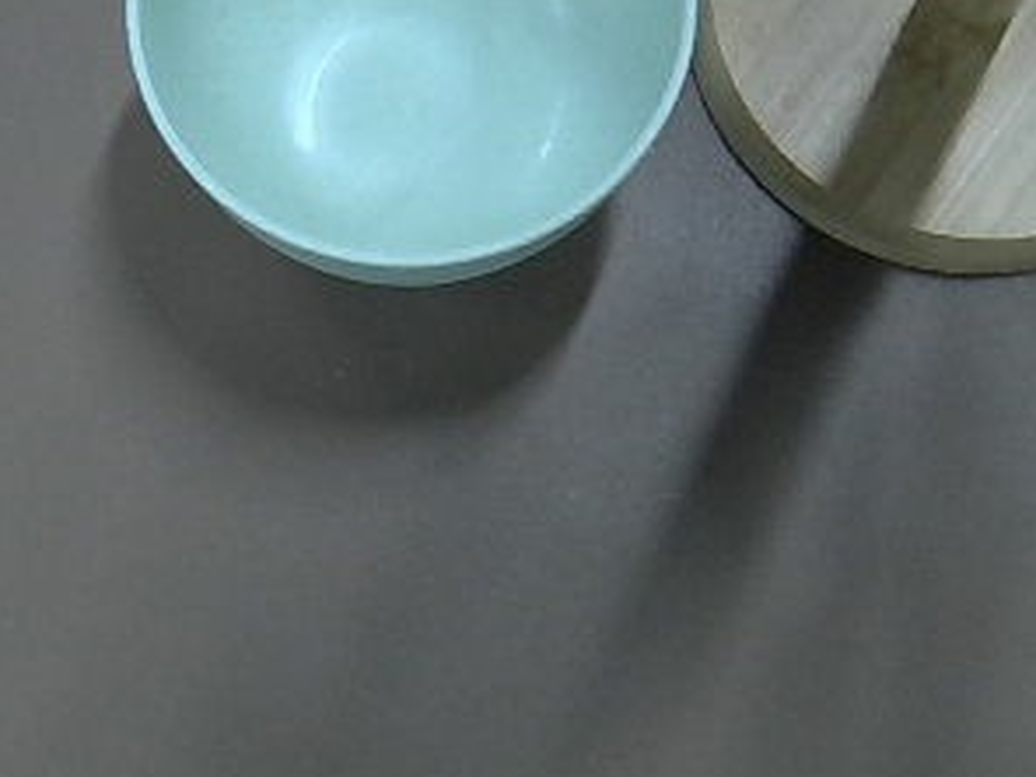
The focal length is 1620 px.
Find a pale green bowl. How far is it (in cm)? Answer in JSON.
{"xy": [414, 5], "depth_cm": 43.0}
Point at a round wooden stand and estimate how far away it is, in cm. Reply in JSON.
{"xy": [981, 29], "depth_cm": 42.0}
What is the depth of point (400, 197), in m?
0.42
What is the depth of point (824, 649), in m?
0.41
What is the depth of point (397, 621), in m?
0.41
